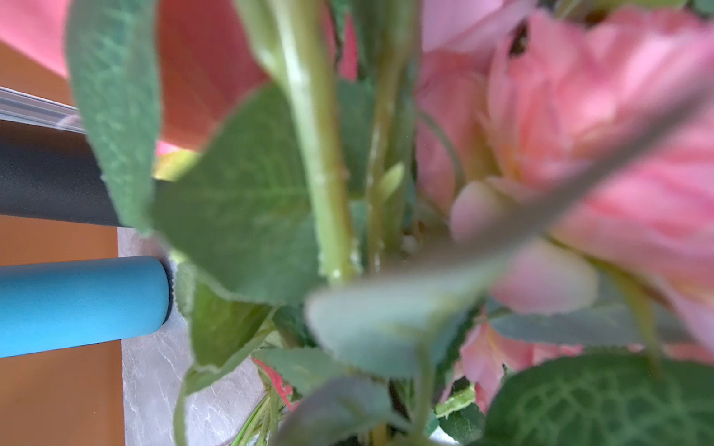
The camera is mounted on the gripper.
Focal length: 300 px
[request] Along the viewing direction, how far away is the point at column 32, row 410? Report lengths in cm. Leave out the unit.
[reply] 48.2
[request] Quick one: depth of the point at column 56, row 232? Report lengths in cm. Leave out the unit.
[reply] 55.7
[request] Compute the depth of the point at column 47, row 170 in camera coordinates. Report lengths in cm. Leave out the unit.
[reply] 29.6
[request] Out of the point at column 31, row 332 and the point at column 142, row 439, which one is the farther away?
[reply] point at column 142, row 439
